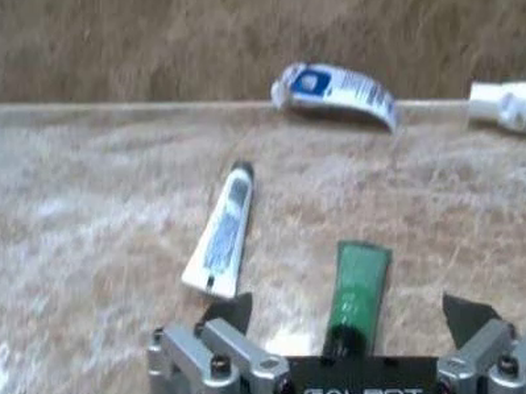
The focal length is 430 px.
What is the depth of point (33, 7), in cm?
51.9
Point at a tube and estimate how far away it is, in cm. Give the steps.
Pixel: (363, 262)
Edges: (333, 298), (380, 304)
Size in pixels = √((380 − 333)² + (304 − 298)²) = 47 px
Physical size ≈ 2.8 cm
Distance = focal length × physical size / size in pixels = 430 × 2.8 / 47 = 25.6 cm
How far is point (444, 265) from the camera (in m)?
0.286
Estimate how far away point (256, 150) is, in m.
0.430
